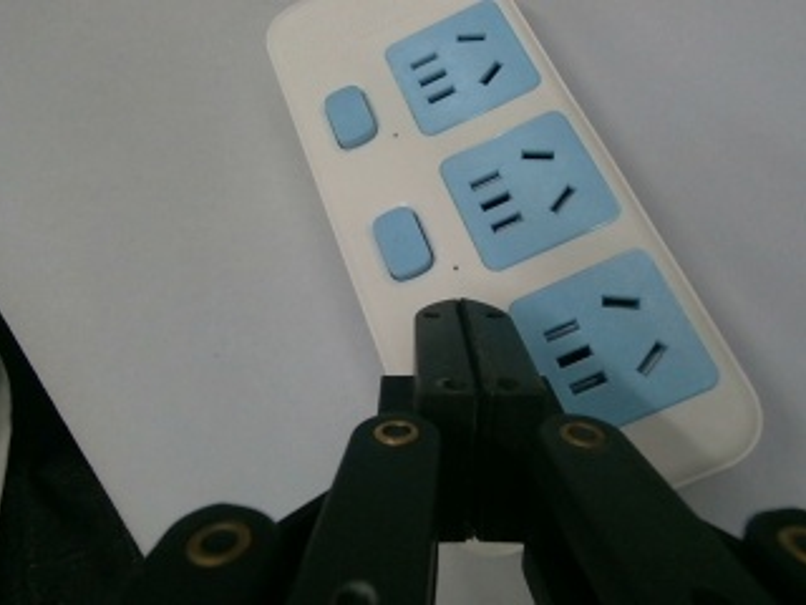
The small blue button at column 396, row 228 measures 11 millimeters across.
A straight line from the small blue button at column 396, row 228 to the power strip at column 482, row 207 would be 22 millimeters long.
